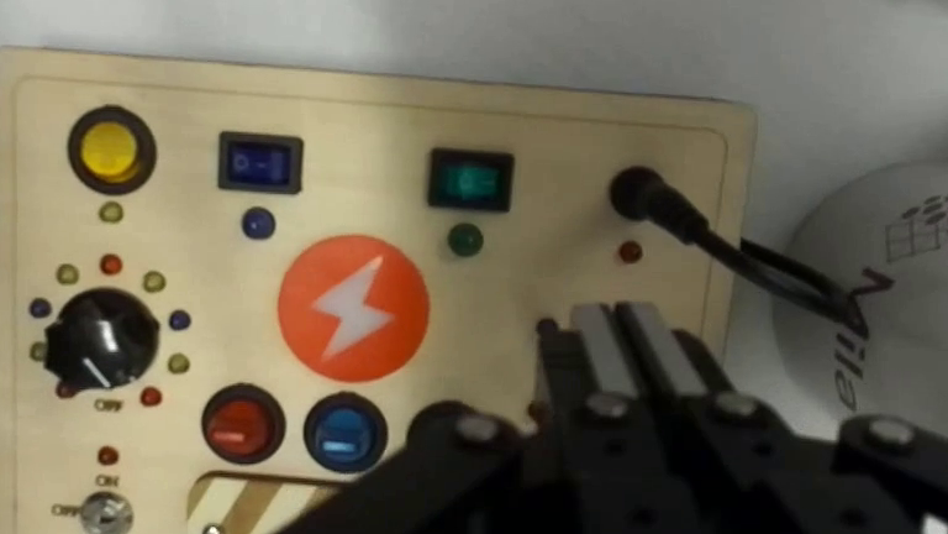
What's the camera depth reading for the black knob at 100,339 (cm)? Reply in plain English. Its depth is about 22.9 cm.
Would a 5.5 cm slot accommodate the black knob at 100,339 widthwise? Yes
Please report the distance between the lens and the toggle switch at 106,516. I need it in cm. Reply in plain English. About 24.9 cm from the camera.
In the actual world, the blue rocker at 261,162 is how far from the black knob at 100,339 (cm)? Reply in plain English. Around 6.0 cm, point to point.
